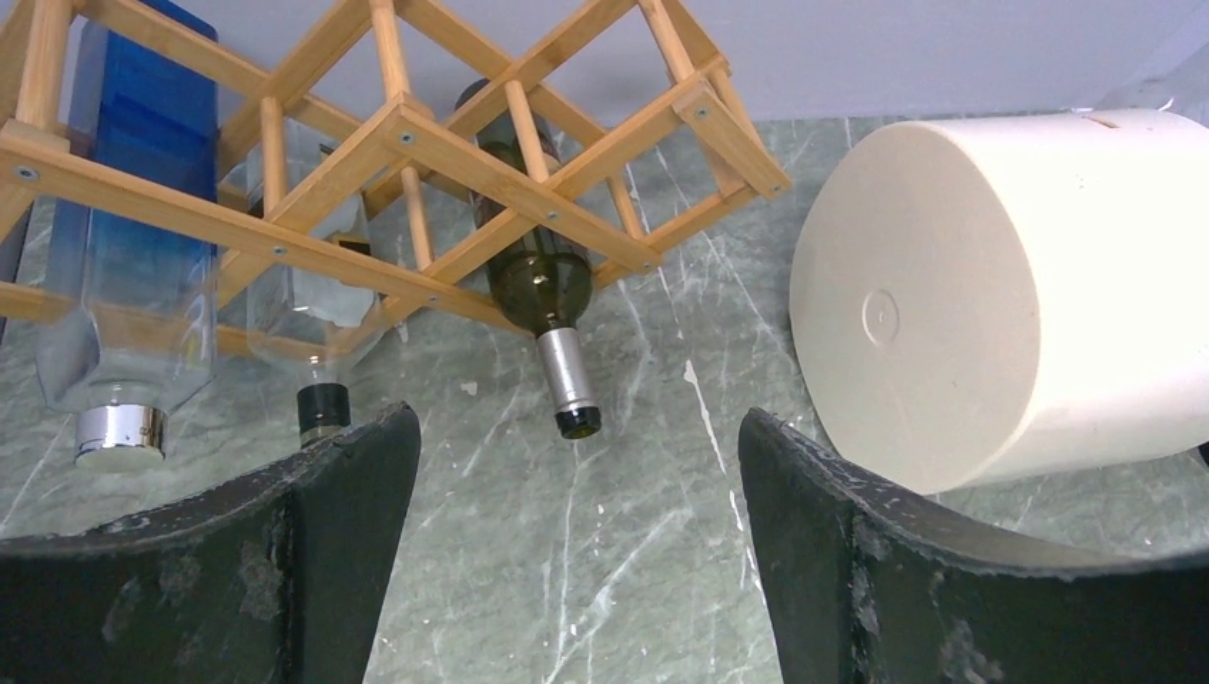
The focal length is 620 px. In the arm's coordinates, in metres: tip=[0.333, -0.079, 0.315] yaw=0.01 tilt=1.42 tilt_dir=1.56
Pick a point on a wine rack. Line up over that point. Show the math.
Wine rack: pixel (409, 146)
Where the gripper would land: (526, 602)
Error right in the image ≈ -0.077 m
Error up in the image ≈ 0.169 m
Image right, in the arm's axes = (cos(yaw), sin(yaw)) = (cos(0.01), sin(0.01)) = (1.000, 0.010)
Image up, in the arm's axes = (-sin(yaw), cos(yaw)) = (-0.010, 1.000)
Move = error right × image right + error up × image up = -0.077 × (1.000, 0.010) + 0.169 × (-0.010, 1.000) = (-0.079, 0.168) m
Target = tip + move = (0.333, -0.079) + (-0.079, 0.168) = (0.254, 0.089) m
Distance to move = √((-0.079)² + 0.168²) = 0.186 m
Already lined up (within 0.02 m)? 0.186 ≥ 0.02, so no
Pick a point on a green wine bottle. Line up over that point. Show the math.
Green wine bottle: pixel (539, 274)
Where the gripper would land: (526, 602)
Error right in the image ≈ -0.010 m (measured parallel to the ground, though from here the point appears right of the landing spot)
Error up in the image ≈ 0.189 m
Image right, in the arm's axes = (cos(yaw), sin(yaw)) = (cos(0.01), sin(0.01)) = (1.000, 0.010)
Image up, in the arm's axes = (-sin(yaw), cos(yaw)) = (-0.010, 1.000)
Move = error right × image right + error up × image up = -0.010 × (1.000, 0.010) + 0.189 × (-0.010, 1.000) = (-0.012, 0.189) m
Target = tip + move = (0.333, -0.079) + (-0.012, 0.189) = (0.321, 0.110) m
Distance to move = √((-0.012)² + 0.189²) = 0.189 m
Already lined up (within 0.02 m)? 0.189 ≥ 0.02, so no
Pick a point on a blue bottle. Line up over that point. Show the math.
Blue bottle: pixel (127, 345)
Where the gripper would land: (526, 602)
Error right in the image ≈ -0.198 m
Error up in the image ≈ 0.080 m
Image right, in the arm's axes = (cos(yaw), sin(yaw)) = (cos(0.01), sin(0.01)) = (1.000, 0.010)
Image up, in the arm's axes = (-sin(yaw), cos(yaw)) = (-0.010, 1.000)
Move = error right × image right + error up × image up = -0.198 × (1.000, 0.010) + 0.080 × (-0.010, 1.000) = (-0.199, 0.078) m
Target = tip + move = (0.333, -0.079) + (-0.199, 0.078) = (0.134, -0.001) m
Distance to move = √((-0.199)² + 0.078²) = 0.214 m
Already lined up (within 0.02 m)? 0.214 ≥ 0.02, so no
